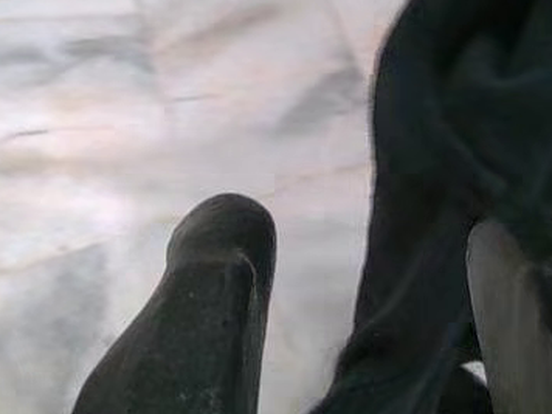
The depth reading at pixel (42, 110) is 94cm.
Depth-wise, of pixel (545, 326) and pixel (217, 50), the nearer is pixel (545, 326).
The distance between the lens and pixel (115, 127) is 94cm.
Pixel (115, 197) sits 89cm from the camera.
